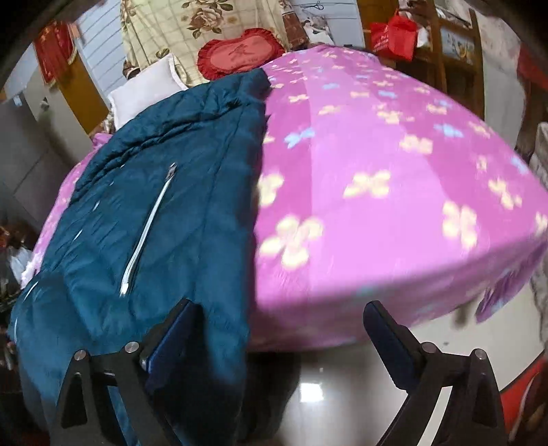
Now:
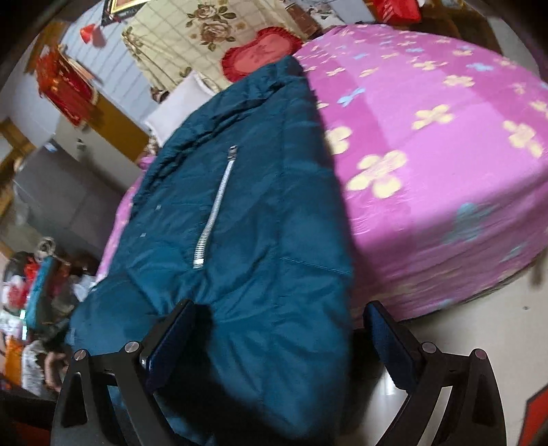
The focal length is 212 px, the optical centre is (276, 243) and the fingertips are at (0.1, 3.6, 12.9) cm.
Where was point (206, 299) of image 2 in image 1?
[128, 332]
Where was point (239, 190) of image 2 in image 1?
[166, 224]
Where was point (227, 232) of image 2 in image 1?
[150, 267]
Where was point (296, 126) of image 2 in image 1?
[231, 167]
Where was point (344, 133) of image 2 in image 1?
[276, 182]
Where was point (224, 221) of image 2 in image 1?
[149, 254]
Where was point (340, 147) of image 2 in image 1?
[267, 199]
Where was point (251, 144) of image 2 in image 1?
[189, 171]
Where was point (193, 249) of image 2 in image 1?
[121, 276]
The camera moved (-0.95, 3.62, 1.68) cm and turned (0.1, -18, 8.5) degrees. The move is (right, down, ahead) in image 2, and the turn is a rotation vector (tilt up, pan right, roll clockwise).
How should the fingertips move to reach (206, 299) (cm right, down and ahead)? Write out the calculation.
In image 1: (128, 332)
Lens distortion: too large to triangulate
Depth by eye ≈ 11.5 cm
Right of the camera ≈ -4.1 cm
Down from the camera ≈ 3.3 cm
From the fingertips = (right, down, depth) − fingertips = (-4.1, 3.3, 11.5) − (0.1, 3.6, 12.9) = (-4.2, -0.3, -1.4) cm
Between the fingers? maybe
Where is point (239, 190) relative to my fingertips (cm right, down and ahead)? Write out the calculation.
In image 1: (166, 224)
Lens distortion: large, but it mostly cancels out here
With the camera's turn undone = (166, 224) rotated by (-0.1, 18, -8.5) degrees = (239, 236)
Disparity in y = 236 − 190 = 46 px
Pixels from centre = 236 − 243 = -7 px
Depth = (focal length × move down − pixels from centre × move ahead) ÷ disparity = (212 × 3.62 − (-7) × 1.68) ÷ 46 = (767.44 − (-11.76)) ÷ 46 = 779.2 ÷ 46 = 16.9 cm
Right of the camera ≈ -3.0 cm
Down from the camera ≈ -4.4 cm
From the fingertips = (right, down, depth) − fingertips = (-3.0, -4.4, 16.9) − (0.1, 3.6, 12.9) = (-3.1, -8.0, 4.0) cm
Between the fingers? no
